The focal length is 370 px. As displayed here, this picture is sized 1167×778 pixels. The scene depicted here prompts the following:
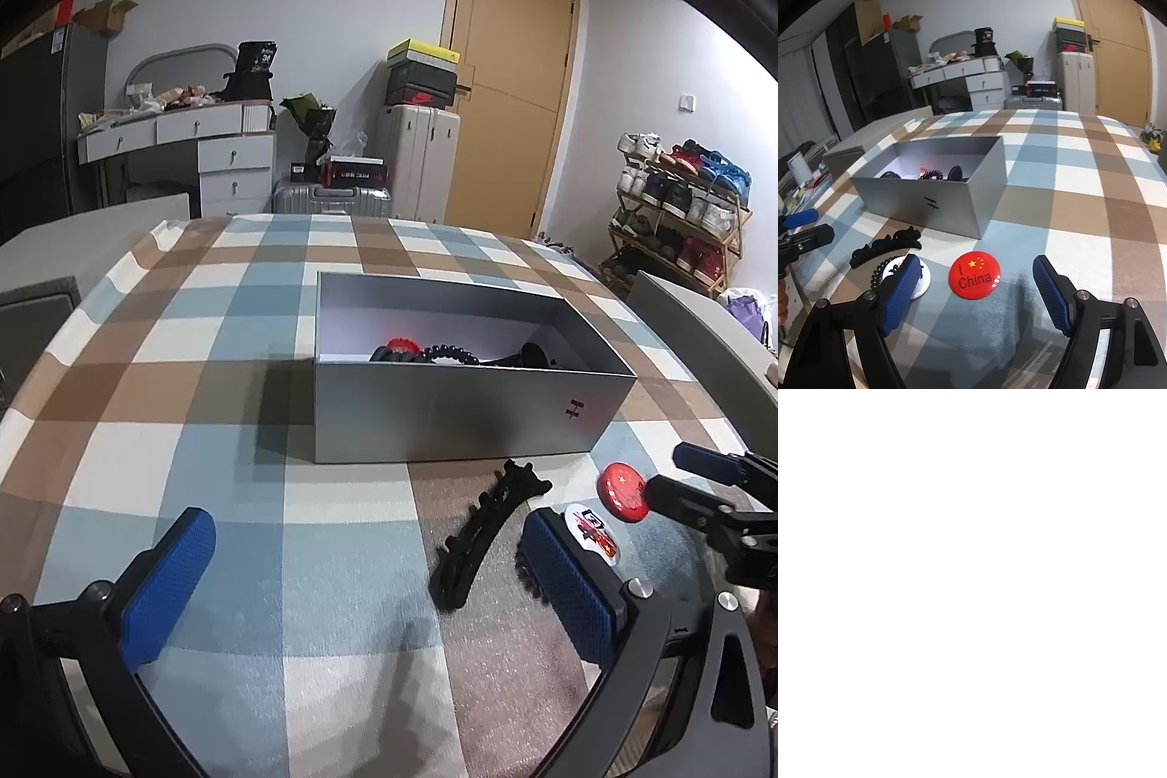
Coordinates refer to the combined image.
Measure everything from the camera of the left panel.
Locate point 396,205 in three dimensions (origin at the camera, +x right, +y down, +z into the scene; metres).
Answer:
(0.046, -0.848, 1.560)

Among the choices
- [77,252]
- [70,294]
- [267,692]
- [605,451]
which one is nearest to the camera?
[267,692]

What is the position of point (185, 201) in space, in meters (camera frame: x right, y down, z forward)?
(-0.335, -0.322, 0.494)

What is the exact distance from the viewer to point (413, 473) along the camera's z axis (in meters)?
0.19

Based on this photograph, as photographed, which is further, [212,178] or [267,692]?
[212,178]

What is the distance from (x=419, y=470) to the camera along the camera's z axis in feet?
0.63

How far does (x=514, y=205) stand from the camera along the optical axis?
2.18 meters

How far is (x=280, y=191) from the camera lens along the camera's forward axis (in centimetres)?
125.2

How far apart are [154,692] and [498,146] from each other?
256.2 cm

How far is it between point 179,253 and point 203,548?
42.5 centimetres

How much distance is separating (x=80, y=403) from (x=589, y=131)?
8.788 feet

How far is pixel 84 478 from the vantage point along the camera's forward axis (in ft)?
0.48

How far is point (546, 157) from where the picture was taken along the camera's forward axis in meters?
1.96

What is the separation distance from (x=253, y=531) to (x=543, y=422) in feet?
0.52

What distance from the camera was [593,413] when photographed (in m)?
0.19

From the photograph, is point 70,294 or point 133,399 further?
point 70,294

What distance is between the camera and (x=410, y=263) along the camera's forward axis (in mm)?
422
